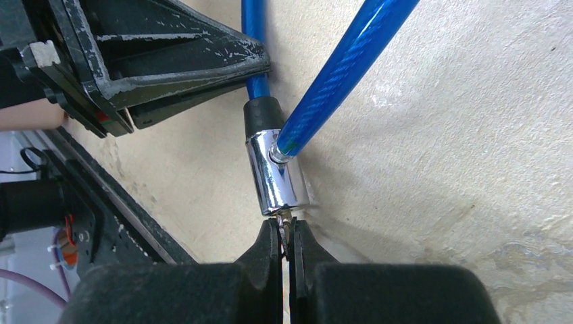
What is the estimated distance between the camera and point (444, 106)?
0.12 metres

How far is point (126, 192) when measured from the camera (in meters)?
0.31

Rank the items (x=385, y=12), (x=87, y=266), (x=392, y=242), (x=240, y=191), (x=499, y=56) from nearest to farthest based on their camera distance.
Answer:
1. (x=385, y=12)
2. (x=499, y=56)
3. (x=392, y=242)
4. (x=240, y=191)
5. (x=87, y=266)

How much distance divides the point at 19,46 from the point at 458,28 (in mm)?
162

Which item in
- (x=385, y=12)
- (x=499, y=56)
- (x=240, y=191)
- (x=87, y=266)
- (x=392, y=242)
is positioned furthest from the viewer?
(x=87, y=266)

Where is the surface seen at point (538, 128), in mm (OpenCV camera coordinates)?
(91, -14, 107)

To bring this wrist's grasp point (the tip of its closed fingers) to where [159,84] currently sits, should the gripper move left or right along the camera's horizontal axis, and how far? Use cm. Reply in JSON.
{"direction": "left", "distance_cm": 5.7}

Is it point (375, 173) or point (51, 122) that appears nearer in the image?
point (375, 173)

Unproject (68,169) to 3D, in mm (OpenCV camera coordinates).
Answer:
(-299, 4, 389)

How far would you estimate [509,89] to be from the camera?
4.35 inches

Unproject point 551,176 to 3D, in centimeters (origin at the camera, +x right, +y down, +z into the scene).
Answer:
(9.4, 0.4, 10.5)

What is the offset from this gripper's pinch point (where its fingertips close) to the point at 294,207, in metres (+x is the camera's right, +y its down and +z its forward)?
(0.003, -0.007, -0.011)

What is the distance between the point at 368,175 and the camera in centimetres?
14.7

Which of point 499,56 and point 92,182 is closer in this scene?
point 499,56

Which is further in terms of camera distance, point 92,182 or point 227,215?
point 92,182

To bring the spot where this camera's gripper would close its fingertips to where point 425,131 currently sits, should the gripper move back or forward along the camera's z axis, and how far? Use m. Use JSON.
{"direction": "back", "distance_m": 0.019}

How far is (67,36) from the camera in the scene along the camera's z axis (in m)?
0.11

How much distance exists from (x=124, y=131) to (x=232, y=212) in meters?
0.09

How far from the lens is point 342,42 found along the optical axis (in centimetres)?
8.4

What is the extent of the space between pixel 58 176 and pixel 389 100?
0.43 meters

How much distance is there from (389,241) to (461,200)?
3.8 centimetres

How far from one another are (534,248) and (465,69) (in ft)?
0.24

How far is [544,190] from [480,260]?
36 millimetres

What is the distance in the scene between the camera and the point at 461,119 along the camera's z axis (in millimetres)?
121

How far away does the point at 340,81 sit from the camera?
0.09 metres

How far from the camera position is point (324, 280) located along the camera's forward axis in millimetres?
34

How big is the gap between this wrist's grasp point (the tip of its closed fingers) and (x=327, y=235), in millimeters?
29
